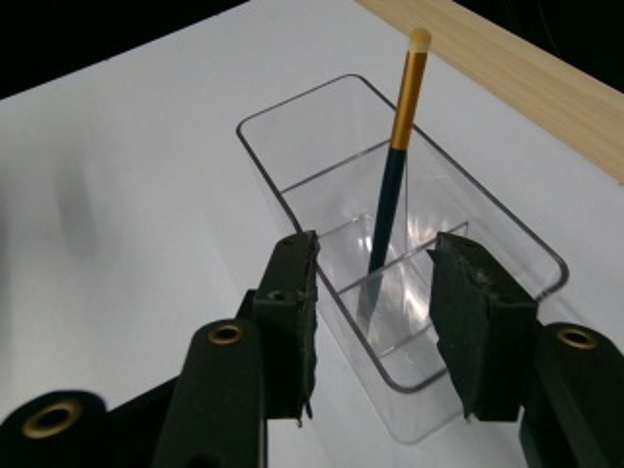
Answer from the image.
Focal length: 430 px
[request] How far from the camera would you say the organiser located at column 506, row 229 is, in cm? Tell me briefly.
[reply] The z-distance from the camera to the organiser located at column 506, row 229 is 13.7 centimeters.
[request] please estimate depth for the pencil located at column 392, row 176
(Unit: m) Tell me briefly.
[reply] The pencil located at column 392, row 176 has a depth from the camera of 0.169 meters.
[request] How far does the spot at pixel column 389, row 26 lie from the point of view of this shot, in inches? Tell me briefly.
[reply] The distance from the camera to the spot at pixel column 389, row 26 is 15.5 inches.
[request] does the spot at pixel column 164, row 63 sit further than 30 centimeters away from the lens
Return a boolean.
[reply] true
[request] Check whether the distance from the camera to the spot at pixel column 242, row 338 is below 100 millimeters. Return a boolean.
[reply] true
